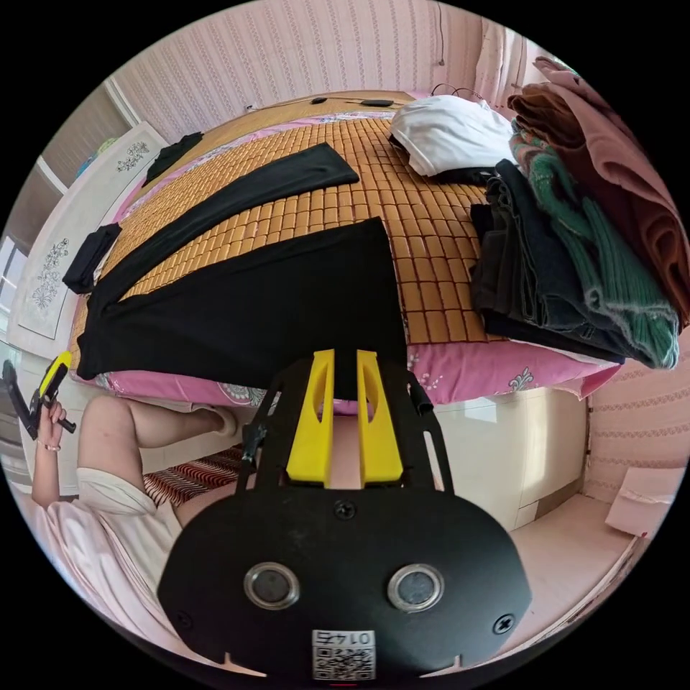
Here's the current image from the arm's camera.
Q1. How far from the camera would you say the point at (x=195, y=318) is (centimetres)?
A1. 31.9

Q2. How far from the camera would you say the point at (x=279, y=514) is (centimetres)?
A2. 4.2

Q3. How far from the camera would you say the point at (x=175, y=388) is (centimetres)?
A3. 33.4

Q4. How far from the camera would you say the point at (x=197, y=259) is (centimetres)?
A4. 37.1

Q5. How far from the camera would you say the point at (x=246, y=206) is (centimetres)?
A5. 38.5

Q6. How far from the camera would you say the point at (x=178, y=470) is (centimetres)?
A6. 39.9

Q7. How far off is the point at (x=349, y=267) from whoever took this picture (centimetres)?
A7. 30.2

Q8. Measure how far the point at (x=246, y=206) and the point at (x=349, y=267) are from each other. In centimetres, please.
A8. 34.2

